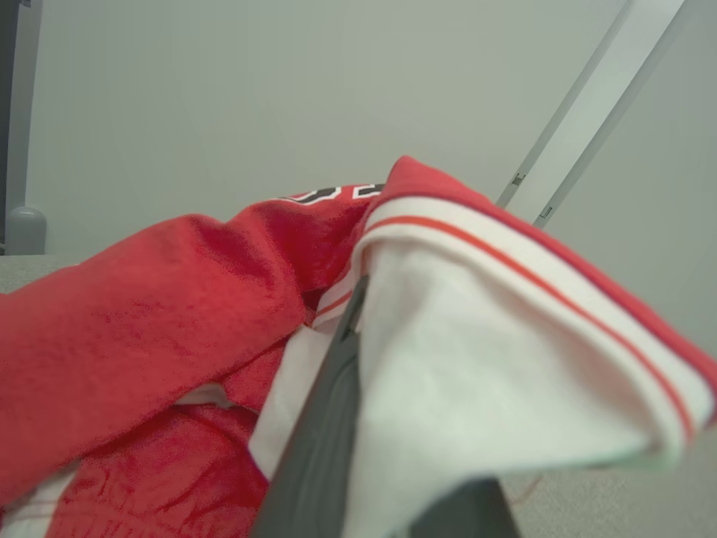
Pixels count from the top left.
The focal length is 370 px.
Is pixel (101, 108) further back in the scene than pixel (297, 81)? (Y/N)
=> N
How far is pixel (238, 63) from me, looking through this camera in cm?
=> ~49.0 cm
Could you estimate how far pixel (634, 182) is from the camera in cm?
=> ~60.7 cm
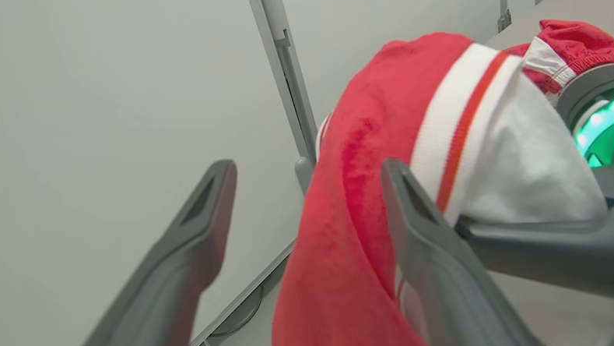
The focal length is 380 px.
Is the jersey near (352, 241) further back in the scene than pixel (208, 40)? (Y/N)
=> N
How far is pixel (163, 206) from me, looking through this camera in cm?
=> ~61.6 cm
Could you estimate how far pixel (212, 67) is from the camera in cm?
=> ~62.5 cm
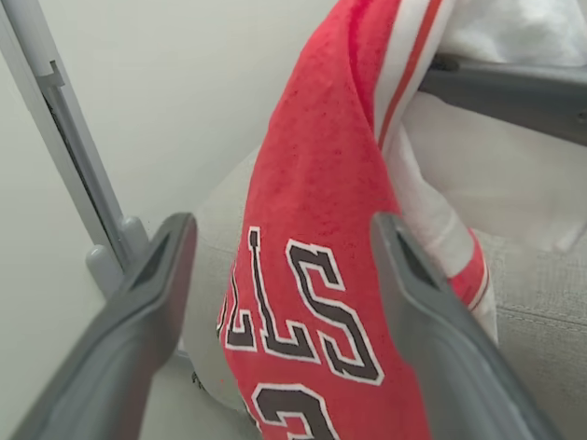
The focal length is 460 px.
Is the jersey near (315, 180) further back in the scene than pixel (116, 373)? (Y/N)
=> Y
How far is pixel (148, 75) from me, looking through this camera in cm?
=> ~73.1 cm
Could you estimate how far pixel (9, 95) is from the camera in cm?
=> ~53.6 cm
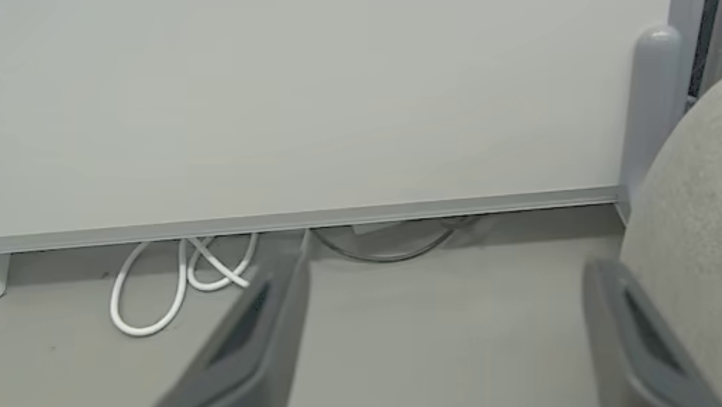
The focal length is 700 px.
How far is pixel (180, 265) from me, looking through this camera in cm?
=> ~75.4 cm
Could you estimate how far pixel (414, 254) is from the camera in cm?
=> ~72.8 cm
